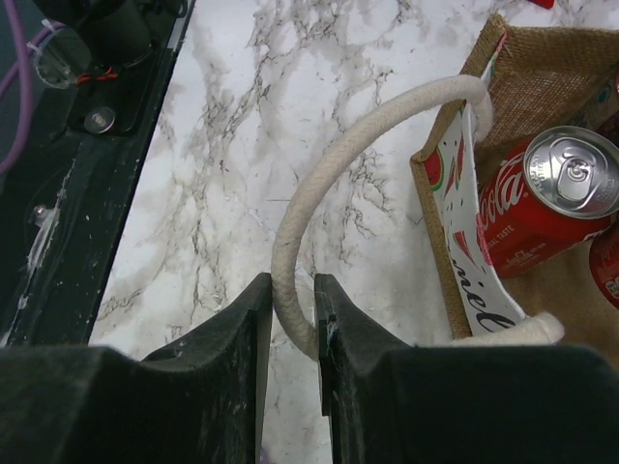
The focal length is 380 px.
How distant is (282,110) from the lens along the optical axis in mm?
360

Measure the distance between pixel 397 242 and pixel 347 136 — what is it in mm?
177

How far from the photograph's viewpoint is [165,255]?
0.320 metres

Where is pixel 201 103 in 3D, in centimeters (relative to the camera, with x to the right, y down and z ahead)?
(-10.7, -12.7, 37.0)

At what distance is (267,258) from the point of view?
0.312 metres

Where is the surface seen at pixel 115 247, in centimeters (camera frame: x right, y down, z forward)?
(-16.9, 1.2, 32.7)

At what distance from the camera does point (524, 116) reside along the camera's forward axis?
24.7 centimetres

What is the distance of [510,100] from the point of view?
0.233 metres

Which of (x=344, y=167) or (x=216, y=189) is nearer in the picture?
(x=344, y=167)

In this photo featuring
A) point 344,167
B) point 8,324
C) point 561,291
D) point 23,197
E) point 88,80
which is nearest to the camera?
point 344,167

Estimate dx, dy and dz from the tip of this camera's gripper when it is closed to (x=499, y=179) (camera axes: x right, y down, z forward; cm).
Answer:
(11.4, -4.9, 6.6)

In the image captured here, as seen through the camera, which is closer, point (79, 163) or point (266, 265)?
point (266, 265)

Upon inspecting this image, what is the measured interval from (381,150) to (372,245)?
0.089 meters

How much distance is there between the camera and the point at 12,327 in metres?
0.304

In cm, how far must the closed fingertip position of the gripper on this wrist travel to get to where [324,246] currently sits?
16.5

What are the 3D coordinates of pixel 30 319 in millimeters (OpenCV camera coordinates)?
(-230, 70, 309)

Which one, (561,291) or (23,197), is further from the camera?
(23,197)

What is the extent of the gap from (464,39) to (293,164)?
0.216 metres

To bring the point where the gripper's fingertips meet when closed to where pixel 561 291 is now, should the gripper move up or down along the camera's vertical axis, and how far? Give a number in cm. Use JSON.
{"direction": "down", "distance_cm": 2.5}

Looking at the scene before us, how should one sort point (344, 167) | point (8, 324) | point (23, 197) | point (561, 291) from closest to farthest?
point (344, 167) < point (561, 291) < point (8, 324) < point (23, 197)

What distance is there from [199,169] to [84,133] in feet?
0.409

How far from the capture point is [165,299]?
0.307 m

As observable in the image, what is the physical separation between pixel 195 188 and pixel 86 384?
32.2cm

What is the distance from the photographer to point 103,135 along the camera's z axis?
14.31 inches

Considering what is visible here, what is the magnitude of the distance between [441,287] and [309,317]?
10.5 cm

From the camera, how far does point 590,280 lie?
283mm

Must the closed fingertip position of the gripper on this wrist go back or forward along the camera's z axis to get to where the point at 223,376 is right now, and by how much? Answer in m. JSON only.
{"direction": "back", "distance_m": 0.087}
